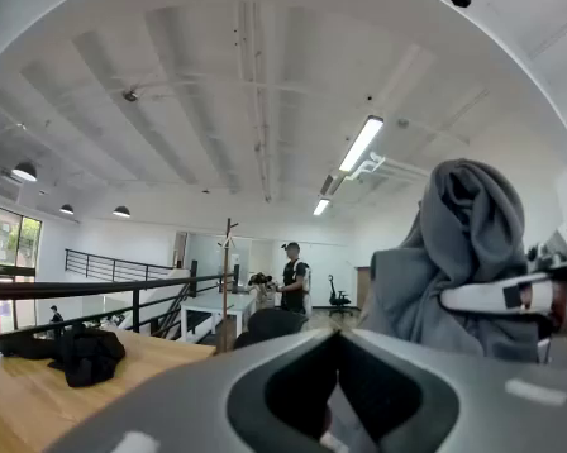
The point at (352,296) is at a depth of 532.8 centimetres.
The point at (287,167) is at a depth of 420.6 centimetres.
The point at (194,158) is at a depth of 458.6 centimetres.
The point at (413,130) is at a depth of 215.8 centimetres.
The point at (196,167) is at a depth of 501.1 centimetres.
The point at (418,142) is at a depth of 231.4 centimetres.
